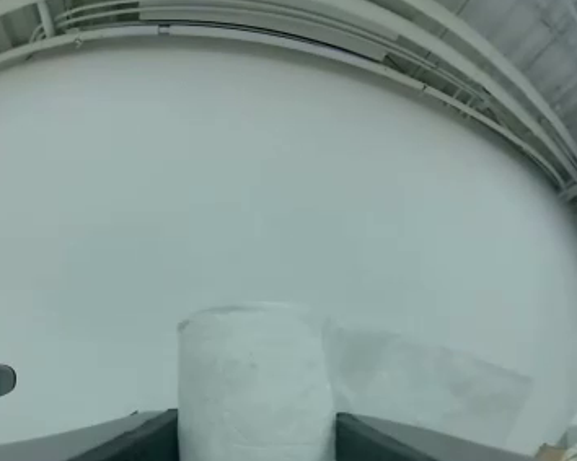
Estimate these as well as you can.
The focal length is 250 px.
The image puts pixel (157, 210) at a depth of 53.5 cm.
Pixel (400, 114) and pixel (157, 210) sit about 118.1 cm from each other.
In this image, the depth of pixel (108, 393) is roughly 31.0 cm.
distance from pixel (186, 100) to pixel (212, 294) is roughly 67.8 cm
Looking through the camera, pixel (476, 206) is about 101.2 cm away.
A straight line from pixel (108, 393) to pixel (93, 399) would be 3.3 cm long.
